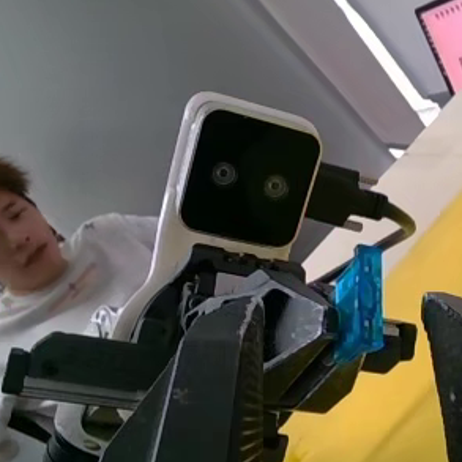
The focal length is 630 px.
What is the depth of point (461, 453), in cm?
8.6
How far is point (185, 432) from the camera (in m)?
0.065
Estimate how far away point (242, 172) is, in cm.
20.6
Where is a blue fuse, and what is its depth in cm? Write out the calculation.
Location: (360, 284)
Endpoints: (359, 246), (359, 357)
Size in pixels = 357 − 246 = 111 px
Physical size ≈ 1.9 cm
Distance = focal length × physical size / size in pixels = 630 × 1.9 / 111 = 10.8 cm
